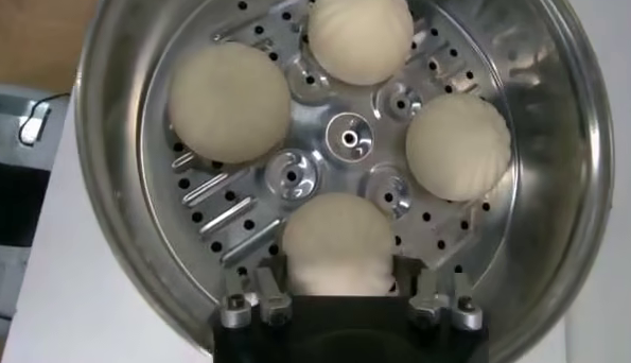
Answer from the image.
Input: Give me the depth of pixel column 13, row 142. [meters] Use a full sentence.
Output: The z-distance from the camera to pixel column 13, row 142 is 0.84 meters.
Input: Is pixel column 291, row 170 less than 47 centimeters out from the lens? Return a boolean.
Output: True
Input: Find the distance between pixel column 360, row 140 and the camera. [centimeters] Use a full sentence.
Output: The z-distance from the camera to pixel column 360, row 140 is 25 centimeters.
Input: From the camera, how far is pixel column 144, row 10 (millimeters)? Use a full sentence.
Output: The camera sees pixel column 144, row 10 at a depth of 193 millimeters.
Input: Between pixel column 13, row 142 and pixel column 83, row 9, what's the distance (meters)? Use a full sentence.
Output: The 3D distance between pixel column 13, row 142 and pixel column 83, row 9 comes to 0.61 meters.
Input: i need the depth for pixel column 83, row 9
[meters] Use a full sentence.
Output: The distance between the lens and pixel column 83, row 9 is 1.19 meters.
